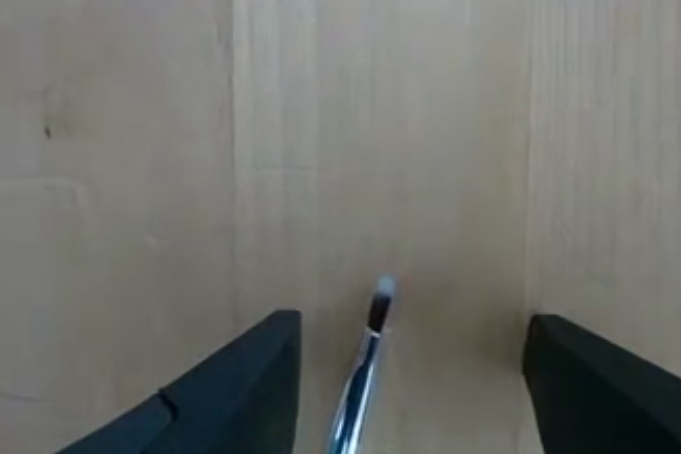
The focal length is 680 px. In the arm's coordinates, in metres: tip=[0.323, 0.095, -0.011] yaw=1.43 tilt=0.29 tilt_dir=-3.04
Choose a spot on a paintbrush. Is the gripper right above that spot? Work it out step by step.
Paintbrush: pixel (350, 425)
Going straight down, the gripper lands at: (414, 339)
Error right in the image ≈ -0.010 m
Error up in the image ≈ -0.015 m
Image right, in the arm's axes = (cos(yaw), sin(yaw)) = (cos(1.43), sin(1.43)) = (0.140, 0.990)
Image up, in the arm's axes = (-sin(yaw), cos(yaw)) = (-0.990, 0.140)
Move = error right * image right + error up * image up = -0.010 * (0.140, 0.990) + (-0.015) * (-0.990, 0.140) = (0.013, -0.012) m
New position = tip + move = (0.323, 0.095) + (0.013, -0.012) = (0.336, 0.083) m
Distance to move = sqrt(0.013^2 + (-0.012)^2) = 0.018 m
Lined up (within 0.02 m)? 0.018 < 0.02, so yes
